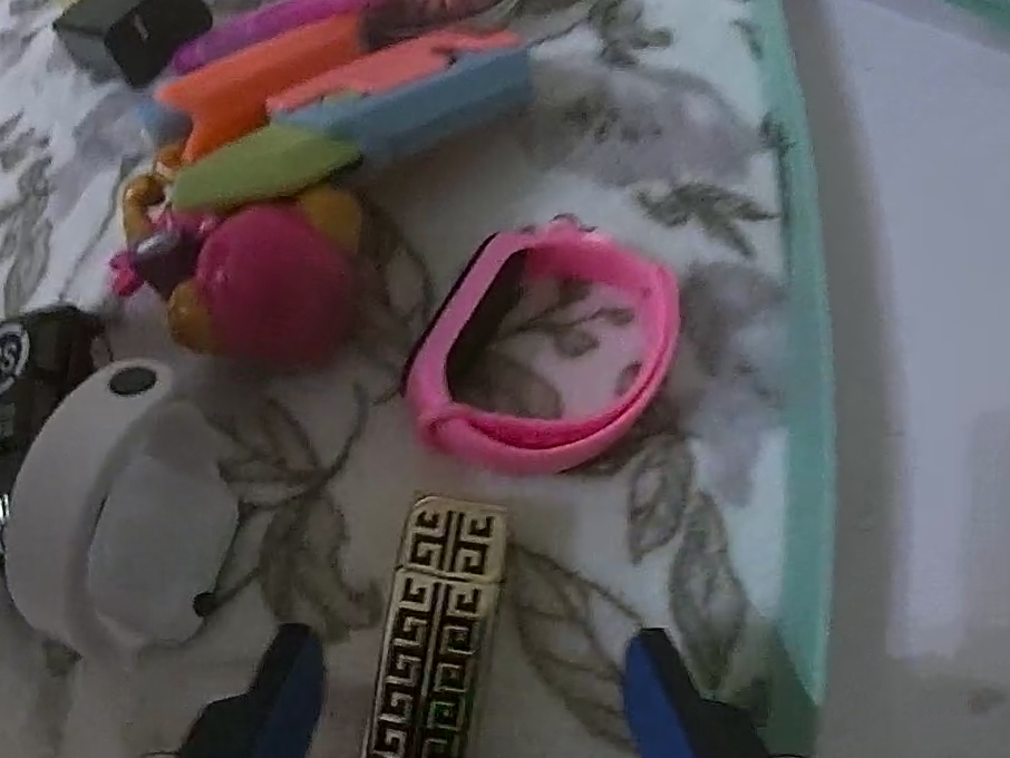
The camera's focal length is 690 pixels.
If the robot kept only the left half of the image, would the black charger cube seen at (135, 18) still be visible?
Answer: yes
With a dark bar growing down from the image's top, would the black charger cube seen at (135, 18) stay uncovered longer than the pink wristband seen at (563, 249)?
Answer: no
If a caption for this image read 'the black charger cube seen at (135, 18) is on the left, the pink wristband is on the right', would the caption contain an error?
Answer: no
